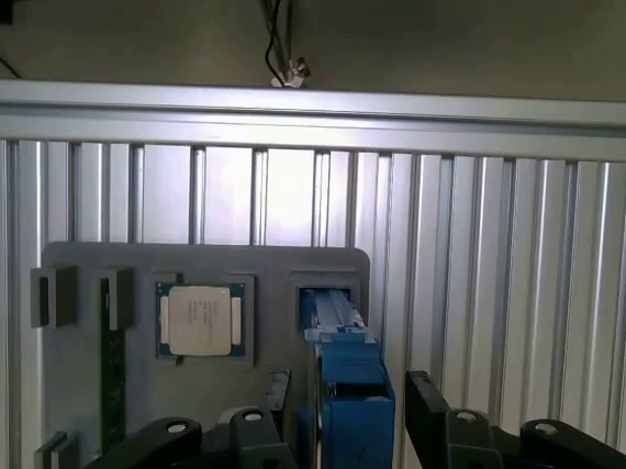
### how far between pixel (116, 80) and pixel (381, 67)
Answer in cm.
It comes to 67.2 centimetres.

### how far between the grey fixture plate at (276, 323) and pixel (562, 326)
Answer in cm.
It comes to 18.7 centimetres.

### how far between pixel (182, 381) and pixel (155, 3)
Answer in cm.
It comes to 112.0 centimetres.

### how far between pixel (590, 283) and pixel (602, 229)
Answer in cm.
It comes to 3.7 centimetres.

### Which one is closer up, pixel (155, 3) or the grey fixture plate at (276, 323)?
The grey fixture plate at (276, 323) is nearer the lens.

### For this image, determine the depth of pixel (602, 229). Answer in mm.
Around 277 millimetres.

